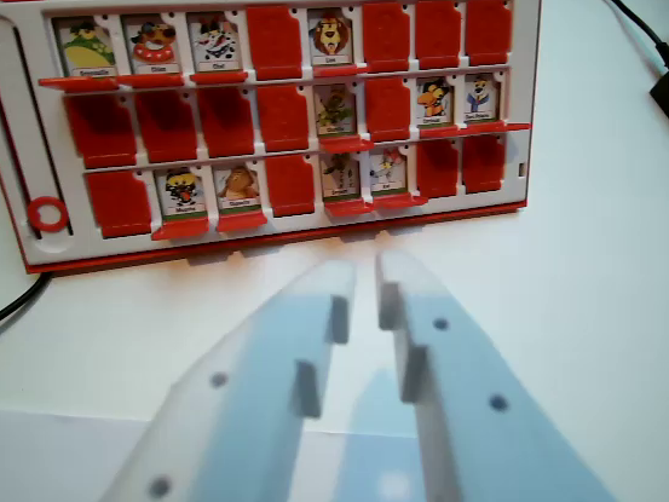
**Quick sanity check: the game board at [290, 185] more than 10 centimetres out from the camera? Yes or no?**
yes

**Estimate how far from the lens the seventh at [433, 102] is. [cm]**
25

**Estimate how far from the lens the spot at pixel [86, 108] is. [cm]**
21

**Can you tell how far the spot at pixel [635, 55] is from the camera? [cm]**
38

